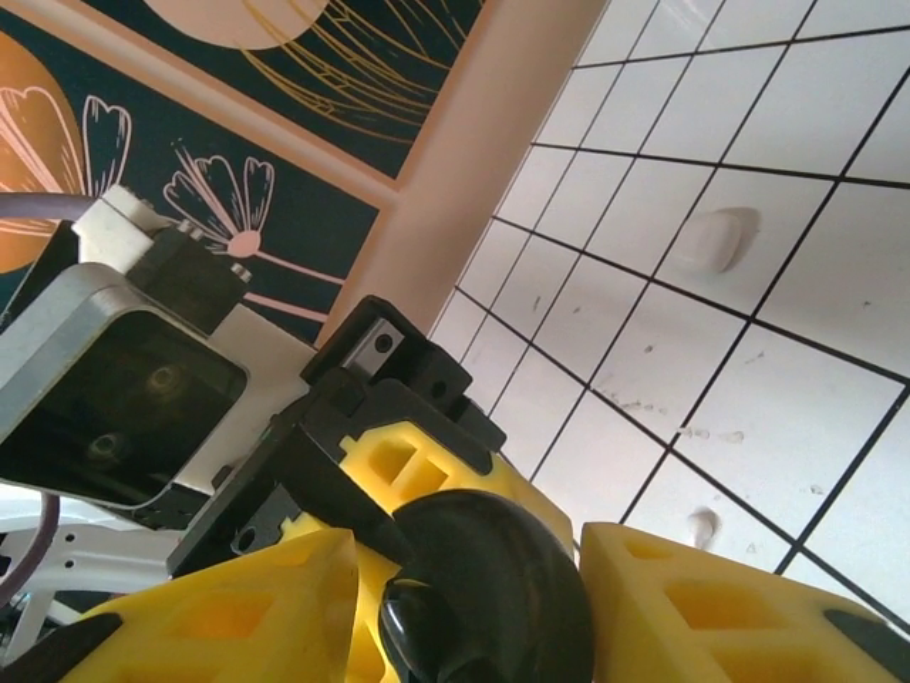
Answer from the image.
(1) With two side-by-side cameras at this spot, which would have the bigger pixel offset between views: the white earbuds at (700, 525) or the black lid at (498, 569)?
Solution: The black lid.
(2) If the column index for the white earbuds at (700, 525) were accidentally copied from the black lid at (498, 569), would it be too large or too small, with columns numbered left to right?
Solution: Too small.
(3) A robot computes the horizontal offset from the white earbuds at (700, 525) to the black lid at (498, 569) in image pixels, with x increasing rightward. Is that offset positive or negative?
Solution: Negative.
